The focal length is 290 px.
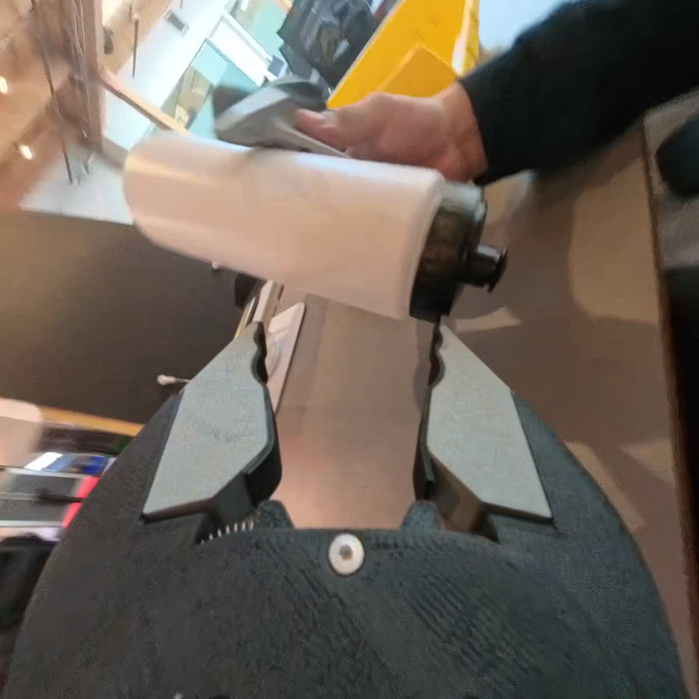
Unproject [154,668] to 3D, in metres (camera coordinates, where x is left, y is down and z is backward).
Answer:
(0.026, 0.042, -0.039)

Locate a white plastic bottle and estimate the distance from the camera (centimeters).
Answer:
[280,226], 13.8 centimeters

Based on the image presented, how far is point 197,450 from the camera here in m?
0.072

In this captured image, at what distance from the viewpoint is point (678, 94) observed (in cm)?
19.1

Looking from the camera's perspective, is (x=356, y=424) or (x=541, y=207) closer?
(x=541, y=207)

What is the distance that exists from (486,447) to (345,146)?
0.656ft

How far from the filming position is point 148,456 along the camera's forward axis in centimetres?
7.0

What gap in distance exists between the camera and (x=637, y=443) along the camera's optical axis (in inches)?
5.72

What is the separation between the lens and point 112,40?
4.365 metres

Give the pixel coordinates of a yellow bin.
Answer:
(412,64)

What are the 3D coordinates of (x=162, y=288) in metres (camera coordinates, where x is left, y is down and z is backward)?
(0.268, -0.088, -0.420)

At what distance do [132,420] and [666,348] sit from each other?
471mm

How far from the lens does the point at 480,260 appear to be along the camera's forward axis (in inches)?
4.94

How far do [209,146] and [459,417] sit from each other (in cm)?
18.1

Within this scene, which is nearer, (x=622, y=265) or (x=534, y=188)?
(x=622, y=265)

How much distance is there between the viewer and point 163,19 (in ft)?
16.157

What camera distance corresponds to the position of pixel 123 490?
0.063 meters

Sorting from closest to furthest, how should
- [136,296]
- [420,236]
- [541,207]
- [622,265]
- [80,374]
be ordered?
[420,236] → [622,265] → [541,207] → [80,374] → [136,296]

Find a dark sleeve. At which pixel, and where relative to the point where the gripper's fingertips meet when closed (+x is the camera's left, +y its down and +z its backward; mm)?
[575,87], offset (-146, -155, -37)

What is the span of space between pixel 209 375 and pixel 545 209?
272 millimetres
